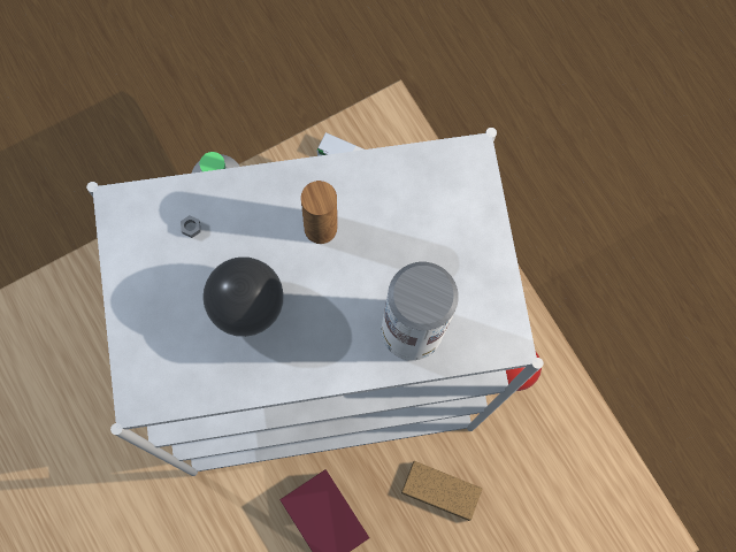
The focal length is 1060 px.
* **further back: the box at <324, 515> or the can at <419, 309>:** The box.
* **d(the box at <324, 515>, the can at <419, 309>):** 0.58 m.
* **point <349, 542> depth (from camera):** 1.28 m.
* **Euclidean distance the ball at <243, 297> to the cylinder at <320, 212>:** 0.09 m.
* **estimated depth of point <412, 136>:** 1.48 m.
* **camera-nearest of the ball at <243, 297> and point <393, 437>:** The ball at <243, 297>.
* **farther item, point <611, 167> vs the cylinder at <320, 212>:** Point <611, 167>.
